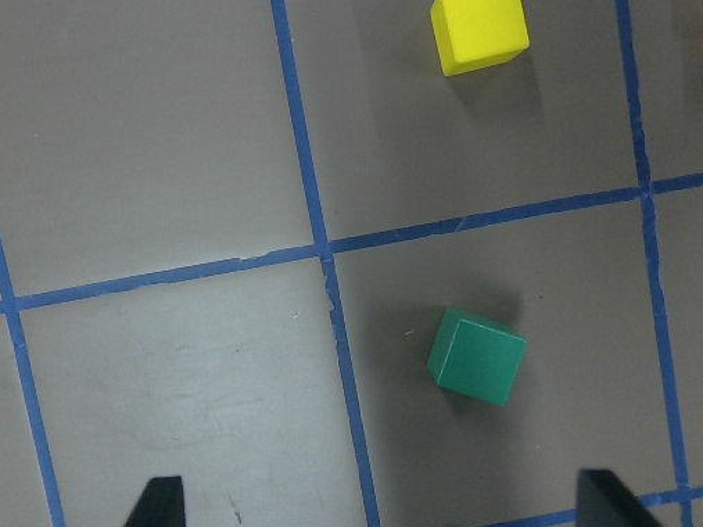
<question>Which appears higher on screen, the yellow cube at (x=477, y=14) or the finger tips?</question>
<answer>The yellow cube at (x=477, y=14).</answer>
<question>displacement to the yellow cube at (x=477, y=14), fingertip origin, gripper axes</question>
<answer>8.6 cm to the right / 18.6 cm up / 27.5 cm forward.</answer>
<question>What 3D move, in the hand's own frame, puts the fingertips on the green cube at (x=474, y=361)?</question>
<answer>8.9 cm to the right / 4.3 cm down / 27.1 cm forward.</answer>
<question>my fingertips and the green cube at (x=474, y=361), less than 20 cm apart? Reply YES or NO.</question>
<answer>NO.</answer>
